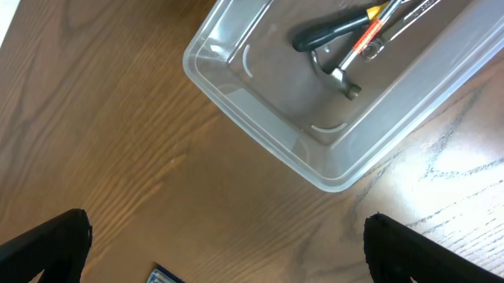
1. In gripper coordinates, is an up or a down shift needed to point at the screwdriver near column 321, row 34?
up
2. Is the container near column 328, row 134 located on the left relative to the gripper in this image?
no
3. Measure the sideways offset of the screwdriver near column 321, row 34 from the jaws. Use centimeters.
right by 9.8
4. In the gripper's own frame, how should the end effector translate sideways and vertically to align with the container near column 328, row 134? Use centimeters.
right by 11.6 and down by 7.7
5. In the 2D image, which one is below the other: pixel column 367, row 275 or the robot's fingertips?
pixel column 367, row 275
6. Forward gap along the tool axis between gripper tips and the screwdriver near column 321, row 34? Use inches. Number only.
9.3
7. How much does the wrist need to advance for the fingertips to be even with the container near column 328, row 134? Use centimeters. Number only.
21.6
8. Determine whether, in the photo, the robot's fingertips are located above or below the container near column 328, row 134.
below
